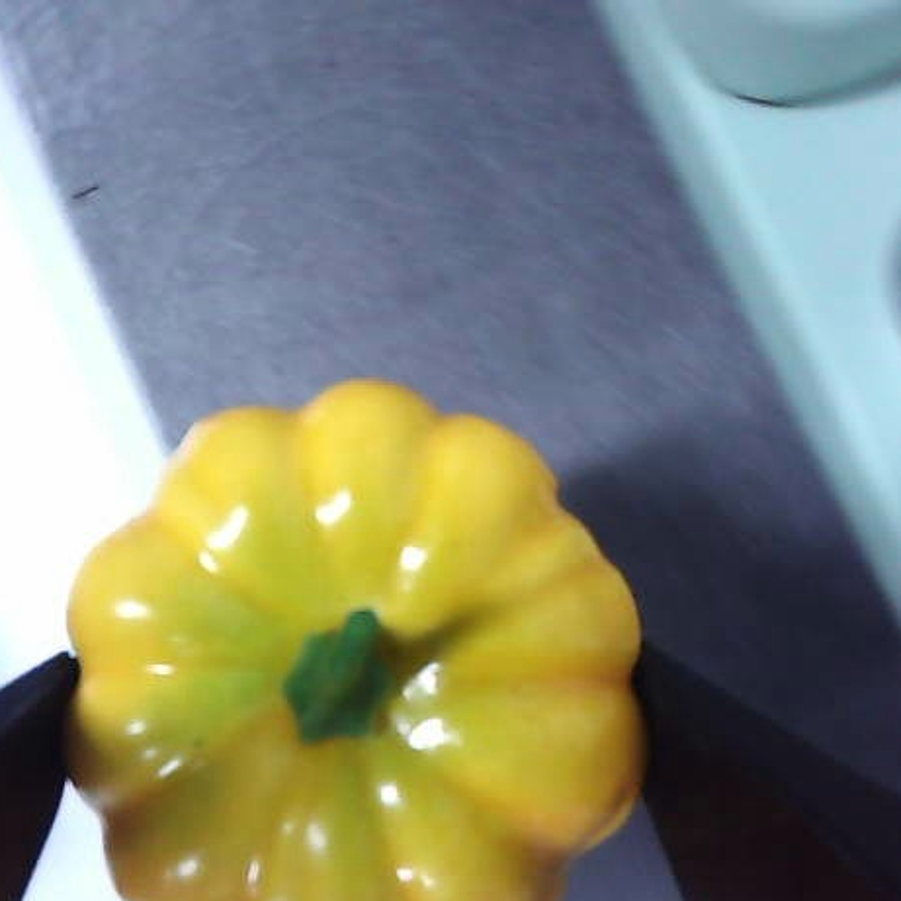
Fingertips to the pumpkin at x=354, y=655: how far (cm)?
approx. 2.4 centimeters

